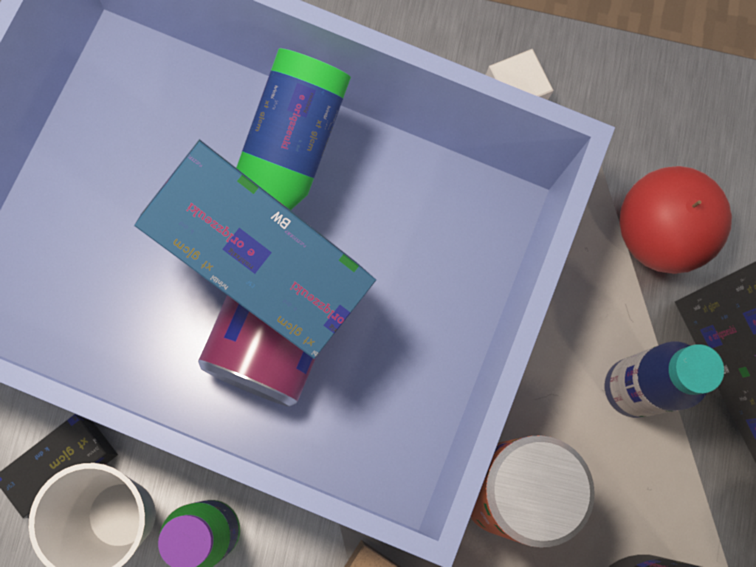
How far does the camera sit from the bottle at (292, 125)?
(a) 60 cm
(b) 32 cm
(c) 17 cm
a
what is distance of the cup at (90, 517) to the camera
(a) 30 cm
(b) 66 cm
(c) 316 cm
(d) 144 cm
b
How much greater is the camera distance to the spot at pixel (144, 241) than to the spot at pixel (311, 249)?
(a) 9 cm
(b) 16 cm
b
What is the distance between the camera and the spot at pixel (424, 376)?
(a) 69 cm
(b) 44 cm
a
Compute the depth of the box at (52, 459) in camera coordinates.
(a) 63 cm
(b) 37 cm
a
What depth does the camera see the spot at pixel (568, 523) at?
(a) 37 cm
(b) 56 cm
b
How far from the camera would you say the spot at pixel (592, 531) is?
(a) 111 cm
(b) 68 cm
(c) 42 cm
b
